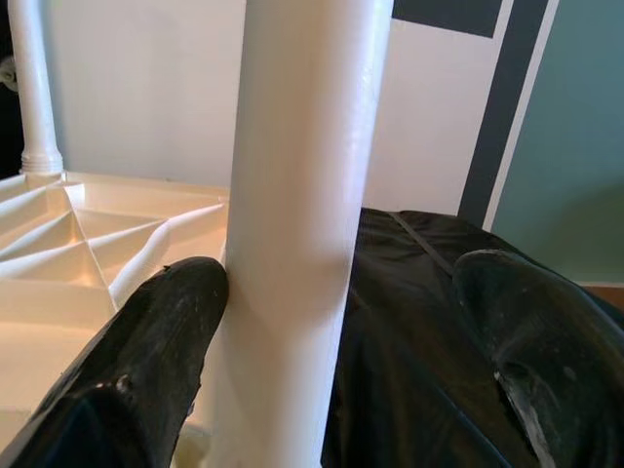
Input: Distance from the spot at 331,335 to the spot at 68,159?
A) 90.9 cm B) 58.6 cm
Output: B
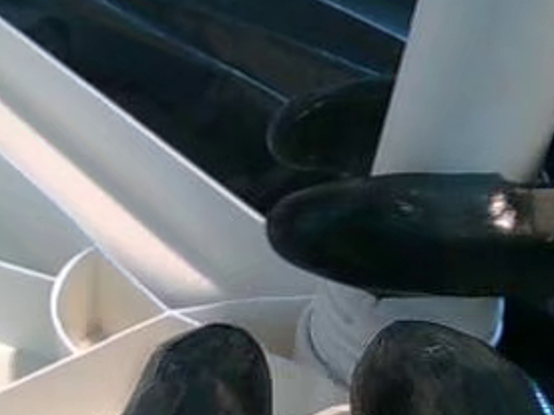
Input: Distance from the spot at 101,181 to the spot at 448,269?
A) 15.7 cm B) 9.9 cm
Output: A
